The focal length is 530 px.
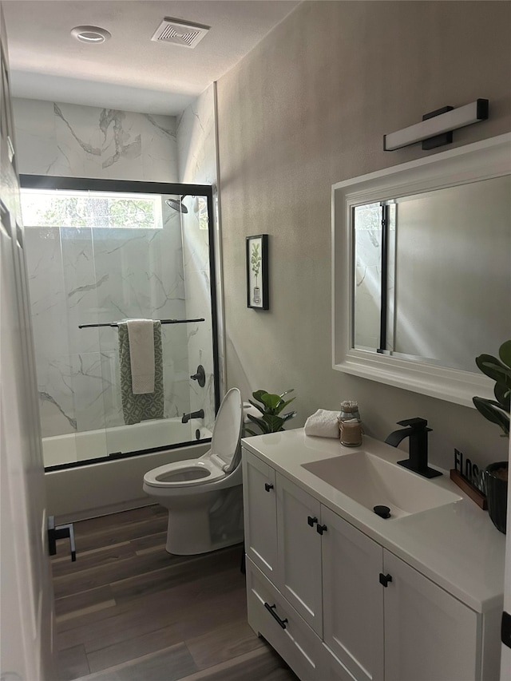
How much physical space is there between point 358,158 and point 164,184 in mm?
1730

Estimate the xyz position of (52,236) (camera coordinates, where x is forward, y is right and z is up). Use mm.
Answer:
(3752, -1451, 741)

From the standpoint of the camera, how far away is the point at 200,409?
3764 millimetres

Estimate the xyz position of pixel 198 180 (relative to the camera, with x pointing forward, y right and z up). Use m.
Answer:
(3.92, -0.43, 1.19)

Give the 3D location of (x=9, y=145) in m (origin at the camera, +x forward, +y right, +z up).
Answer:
(0.82, -0.38, 0.30)

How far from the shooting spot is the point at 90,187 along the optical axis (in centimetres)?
333

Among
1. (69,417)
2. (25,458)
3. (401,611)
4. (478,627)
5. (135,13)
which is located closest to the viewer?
(25,458)

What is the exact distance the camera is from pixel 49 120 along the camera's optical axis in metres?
3.86

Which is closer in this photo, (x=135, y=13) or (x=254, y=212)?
(x=135, y=13)

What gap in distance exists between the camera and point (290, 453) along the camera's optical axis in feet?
6.81

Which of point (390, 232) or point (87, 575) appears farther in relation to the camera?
point (87, 575)

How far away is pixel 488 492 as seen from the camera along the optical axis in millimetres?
1384

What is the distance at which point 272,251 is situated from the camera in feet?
9.67

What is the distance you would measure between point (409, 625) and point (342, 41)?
2171mm

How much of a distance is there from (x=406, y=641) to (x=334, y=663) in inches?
17.3

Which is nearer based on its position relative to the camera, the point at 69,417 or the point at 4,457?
the point at 4,457

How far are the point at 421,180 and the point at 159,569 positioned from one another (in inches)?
90.5

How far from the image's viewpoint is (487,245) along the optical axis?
5.33 feet

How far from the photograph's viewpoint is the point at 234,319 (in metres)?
3.54

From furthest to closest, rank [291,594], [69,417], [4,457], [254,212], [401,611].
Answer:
[69,417] > [254,212] > [291,594] > [401,611] > [4,457]

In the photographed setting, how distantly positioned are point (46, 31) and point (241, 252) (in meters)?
1.57

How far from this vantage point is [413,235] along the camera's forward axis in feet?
6.30

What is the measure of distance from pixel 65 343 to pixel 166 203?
1357 mm
